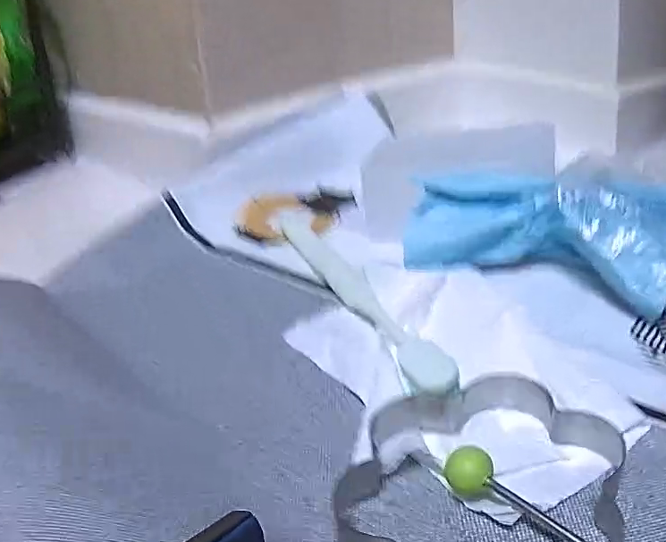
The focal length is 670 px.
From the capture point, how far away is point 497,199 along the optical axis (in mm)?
293

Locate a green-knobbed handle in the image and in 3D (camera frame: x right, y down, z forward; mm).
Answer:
[468, 466], at (38, 55, 181)

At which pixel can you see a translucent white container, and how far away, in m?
(458, 159), 0.336 m

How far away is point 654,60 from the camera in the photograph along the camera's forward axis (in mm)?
436

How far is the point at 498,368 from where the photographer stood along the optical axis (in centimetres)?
21.5

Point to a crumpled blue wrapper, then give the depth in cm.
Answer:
(546, 223), 27.3 cm

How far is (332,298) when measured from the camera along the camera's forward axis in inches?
11.61

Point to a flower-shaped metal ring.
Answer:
(483, 508)

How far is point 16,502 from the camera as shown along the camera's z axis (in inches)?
6.79

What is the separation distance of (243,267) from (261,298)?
0.115ft

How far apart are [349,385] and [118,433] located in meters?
0.084

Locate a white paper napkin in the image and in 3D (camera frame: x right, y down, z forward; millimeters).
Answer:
(510, 419), at (55, 47, 202)

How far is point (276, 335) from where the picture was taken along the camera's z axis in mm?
275

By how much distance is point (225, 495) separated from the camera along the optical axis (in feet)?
0.641

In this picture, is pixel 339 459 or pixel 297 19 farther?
pixel 297 19

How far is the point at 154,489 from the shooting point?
190 millimetres

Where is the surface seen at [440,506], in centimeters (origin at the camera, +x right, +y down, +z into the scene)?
(3.0, 6.7, 18.2)

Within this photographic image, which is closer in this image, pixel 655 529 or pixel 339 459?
pixel 655 529

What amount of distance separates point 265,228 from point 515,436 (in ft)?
0.731

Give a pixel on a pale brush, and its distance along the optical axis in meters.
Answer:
(366, 295), 0.279 meters

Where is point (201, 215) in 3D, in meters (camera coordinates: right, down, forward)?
(-0.077, -0.033, 0.386)

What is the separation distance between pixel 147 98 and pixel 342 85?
14.6 centimetres

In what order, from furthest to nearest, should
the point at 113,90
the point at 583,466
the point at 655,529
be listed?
the point at 113,90 > the point at 583,466 > the point at 655,529
